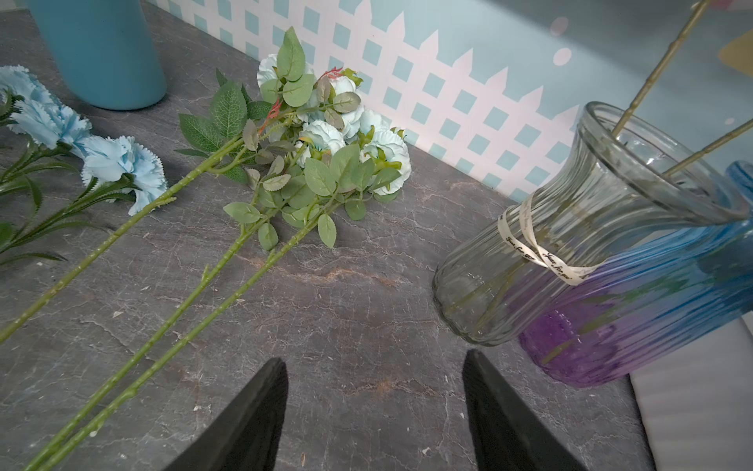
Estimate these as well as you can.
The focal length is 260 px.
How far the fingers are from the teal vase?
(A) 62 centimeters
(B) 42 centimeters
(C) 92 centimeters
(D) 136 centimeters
(B)
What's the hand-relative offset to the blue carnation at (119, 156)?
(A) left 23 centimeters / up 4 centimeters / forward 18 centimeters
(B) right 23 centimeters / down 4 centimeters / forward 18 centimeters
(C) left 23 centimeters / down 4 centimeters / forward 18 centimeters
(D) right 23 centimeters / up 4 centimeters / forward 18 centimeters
(A)
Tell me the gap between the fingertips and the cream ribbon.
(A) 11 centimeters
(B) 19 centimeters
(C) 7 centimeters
(B)
